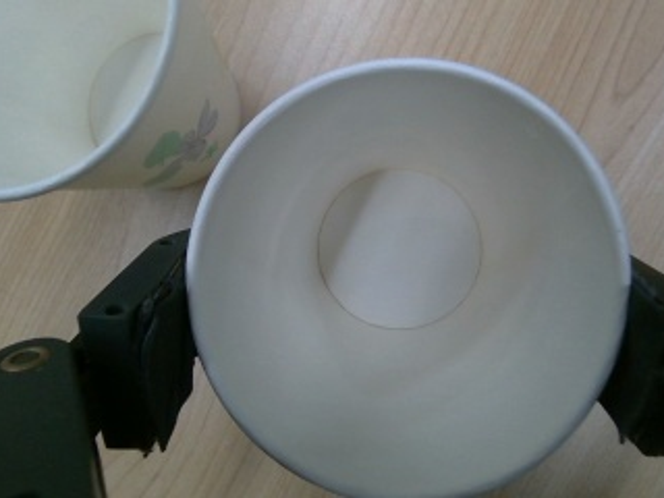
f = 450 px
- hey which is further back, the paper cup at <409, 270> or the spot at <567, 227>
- the paper cup at <409, 270>
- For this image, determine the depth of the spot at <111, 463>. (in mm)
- approximately 163 mm
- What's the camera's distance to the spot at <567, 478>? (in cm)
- approximately 15.2 cm
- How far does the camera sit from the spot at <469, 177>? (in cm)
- approximately 11.0 cm
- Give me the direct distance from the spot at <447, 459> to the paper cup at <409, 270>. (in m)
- approximately 0.064 m
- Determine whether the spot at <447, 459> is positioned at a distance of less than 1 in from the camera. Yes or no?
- no
